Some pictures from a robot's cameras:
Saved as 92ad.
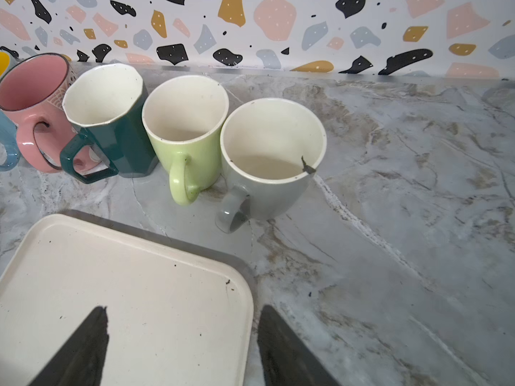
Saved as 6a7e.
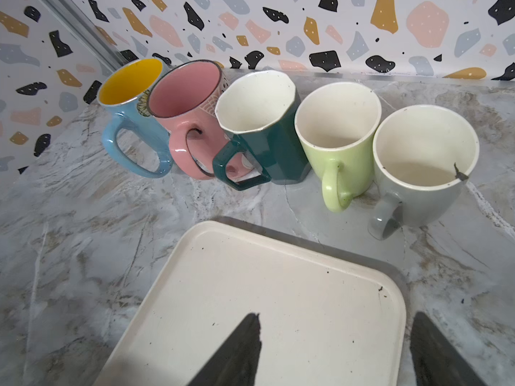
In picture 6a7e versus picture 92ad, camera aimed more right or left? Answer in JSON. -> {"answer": "left"}
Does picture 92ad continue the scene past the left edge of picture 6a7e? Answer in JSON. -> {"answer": "no"}
